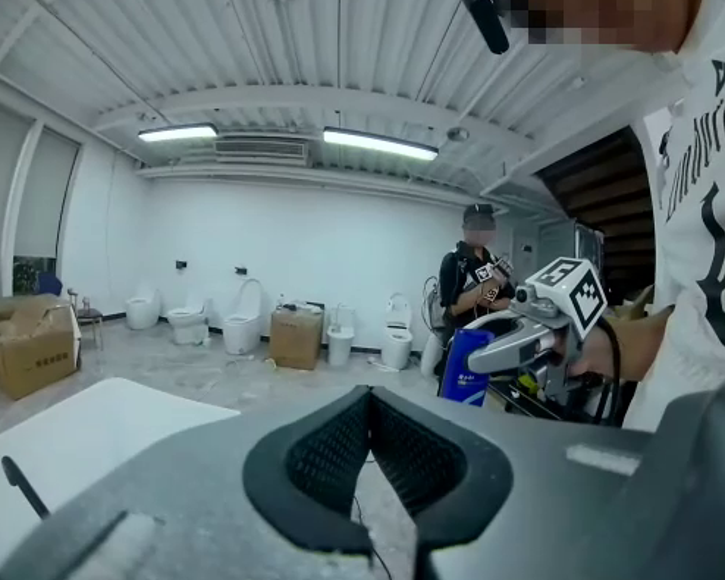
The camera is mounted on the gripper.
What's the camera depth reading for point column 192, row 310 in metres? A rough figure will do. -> 2.8m
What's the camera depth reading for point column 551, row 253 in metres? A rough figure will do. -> 2.0m
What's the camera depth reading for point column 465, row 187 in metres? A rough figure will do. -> 3.3m
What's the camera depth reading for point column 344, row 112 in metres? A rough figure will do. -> 2.0m
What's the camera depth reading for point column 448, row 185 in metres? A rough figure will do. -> 3.4m
